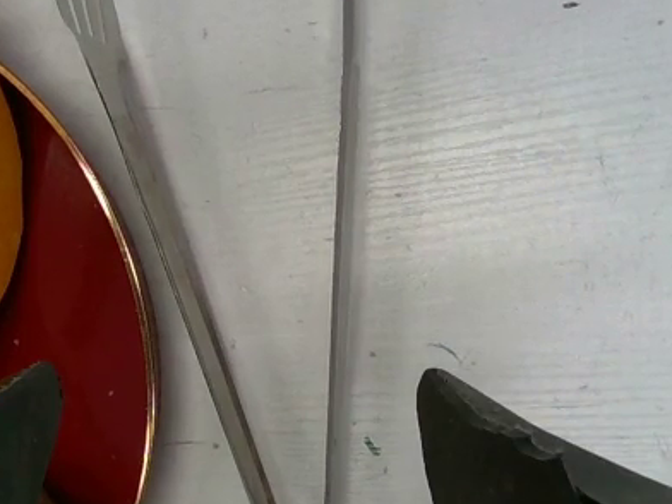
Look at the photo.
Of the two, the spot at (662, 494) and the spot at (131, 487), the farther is the spot at (131, 487).
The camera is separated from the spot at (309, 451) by 253mm.
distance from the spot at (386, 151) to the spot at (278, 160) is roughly 40mm
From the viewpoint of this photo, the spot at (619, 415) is 235mm away.
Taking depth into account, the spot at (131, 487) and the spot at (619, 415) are 183mm apart.
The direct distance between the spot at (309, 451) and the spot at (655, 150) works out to 159mm.
